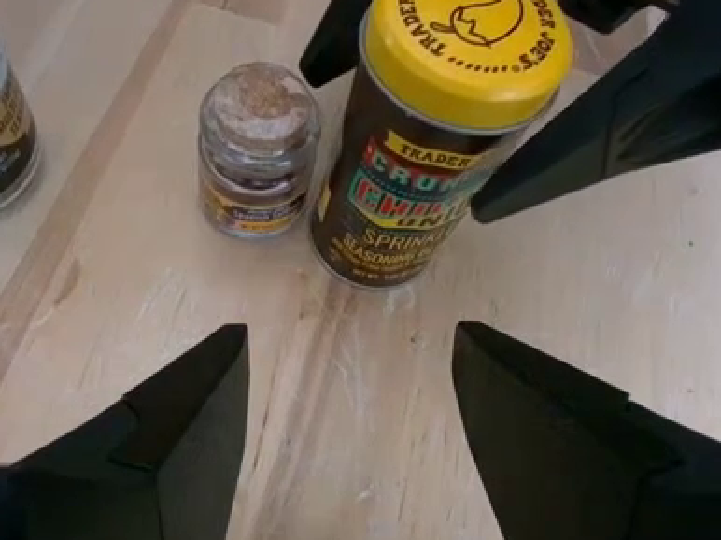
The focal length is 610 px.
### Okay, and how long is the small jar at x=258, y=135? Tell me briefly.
Approximately 0.062 m.

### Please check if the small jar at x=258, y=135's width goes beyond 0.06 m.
no

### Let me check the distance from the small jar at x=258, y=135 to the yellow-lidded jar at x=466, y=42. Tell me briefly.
roughly 0.070 m

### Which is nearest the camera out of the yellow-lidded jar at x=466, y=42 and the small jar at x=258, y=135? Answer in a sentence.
The yellow-lidded jar is closer to the camera.

